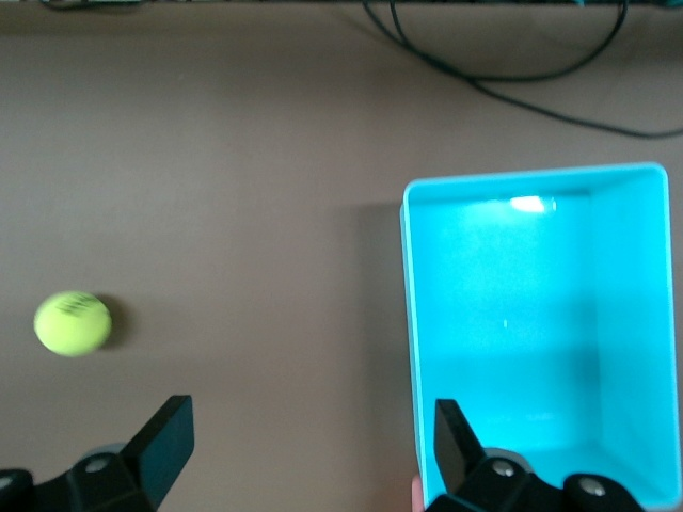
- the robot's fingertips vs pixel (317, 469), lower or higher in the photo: higher
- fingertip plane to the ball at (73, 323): 26.3 cm
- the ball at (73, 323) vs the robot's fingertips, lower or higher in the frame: higher
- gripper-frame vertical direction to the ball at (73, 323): down
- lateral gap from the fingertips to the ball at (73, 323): 27.0 cm to the left
